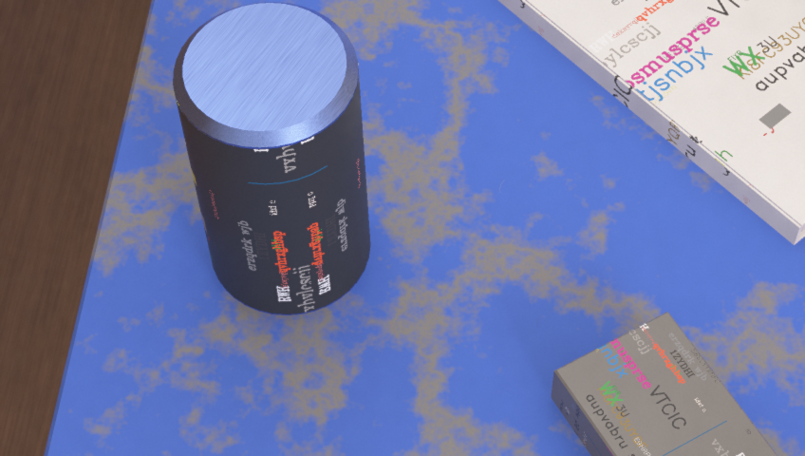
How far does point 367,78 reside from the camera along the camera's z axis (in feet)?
2.397

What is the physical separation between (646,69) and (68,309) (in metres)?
0.908

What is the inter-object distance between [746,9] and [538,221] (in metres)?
0.142

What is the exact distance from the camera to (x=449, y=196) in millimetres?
695

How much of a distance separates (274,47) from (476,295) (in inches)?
5.72

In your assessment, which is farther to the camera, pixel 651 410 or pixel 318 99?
pixel 651 410

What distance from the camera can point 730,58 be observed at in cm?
71.4

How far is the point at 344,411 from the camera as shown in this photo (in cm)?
64.0

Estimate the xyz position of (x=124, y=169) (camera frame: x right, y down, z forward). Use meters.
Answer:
(-0.119, -0.025, 0.706)

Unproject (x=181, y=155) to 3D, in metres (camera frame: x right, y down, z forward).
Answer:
(-0.095, -0.031, 0.709)

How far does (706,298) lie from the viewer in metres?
0.664

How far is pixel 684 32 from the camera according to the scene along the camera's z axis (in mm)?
723

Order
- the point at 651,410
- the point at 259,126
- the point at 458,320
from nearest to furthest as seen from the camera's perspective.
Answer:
the point at 259,126 < the point at 651,410 < the point at 458,320

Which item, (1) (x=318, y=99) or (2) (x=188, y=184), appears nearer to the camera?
(1) (x=318, y=99)

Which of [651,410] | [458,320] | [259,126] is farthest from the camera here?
[458,320]

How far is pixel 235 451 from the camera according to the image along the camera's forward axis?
631 millimetres

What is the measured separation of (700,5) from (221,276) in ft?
0.813

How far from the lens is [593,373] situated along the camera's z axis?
2.034ft

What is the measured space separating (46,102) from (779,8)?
2.666 ft

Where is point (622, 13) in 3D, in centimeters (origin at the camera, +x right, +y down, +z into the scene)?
(9.8, -9.5, 73.0)

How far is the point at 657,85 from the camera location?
707 mm

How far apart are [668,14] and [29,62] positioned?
0.744 m

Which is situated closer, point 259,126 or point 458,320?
point 259,126
